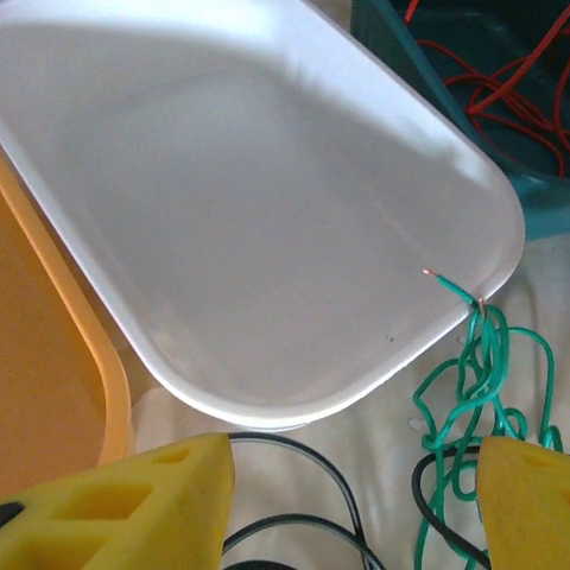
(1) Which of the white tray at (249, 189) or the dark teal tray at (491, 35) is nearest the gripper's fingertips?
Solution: the white tray
